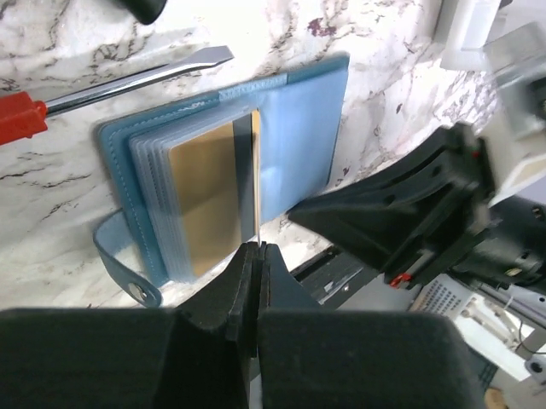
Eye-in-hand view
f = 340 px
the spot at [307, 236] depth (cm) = 30.6
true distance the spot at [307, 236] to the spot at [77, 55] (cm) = 22.9
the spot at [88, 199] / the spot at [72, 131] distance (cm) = 3.2
